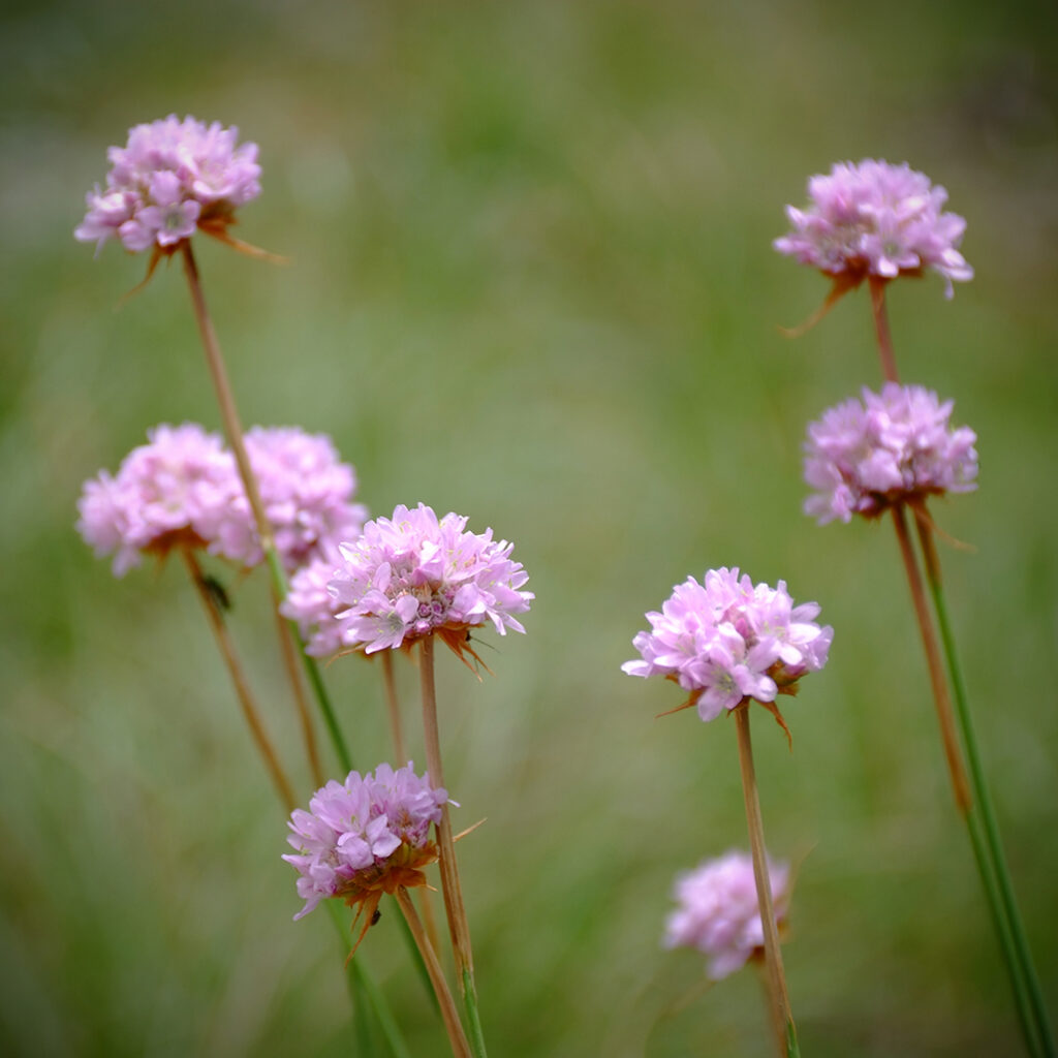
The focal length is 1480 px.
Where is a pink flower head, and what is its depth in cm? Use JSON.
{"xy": [732, 643], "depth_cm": 14.6}
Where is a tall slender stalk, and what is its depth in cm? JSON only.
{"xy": [239, 680], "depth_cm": 19.0}
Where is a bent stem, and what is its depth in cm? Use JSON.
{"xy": [252, 489], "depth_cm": 17.8}
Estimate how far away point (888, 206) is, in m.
0.188
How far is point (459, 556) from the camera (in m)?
0.150
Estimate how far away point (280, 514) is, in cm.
19.1
